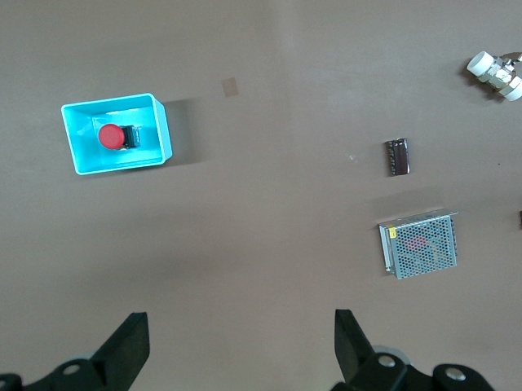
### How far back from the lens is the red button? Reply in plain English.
47.5 cm, roughly.

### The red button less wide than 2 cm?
No

